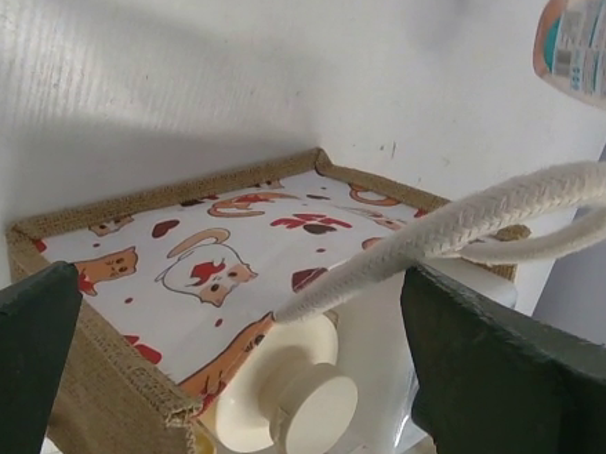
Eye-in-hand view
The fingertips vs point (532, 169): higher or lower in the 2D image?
lower
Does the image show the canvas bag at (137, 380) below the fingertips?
yes
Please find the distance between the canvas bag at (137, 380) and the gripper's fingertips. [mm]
approx. 56 mm
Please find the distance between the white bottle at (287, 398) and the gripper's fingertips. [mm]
approx. 80 mm
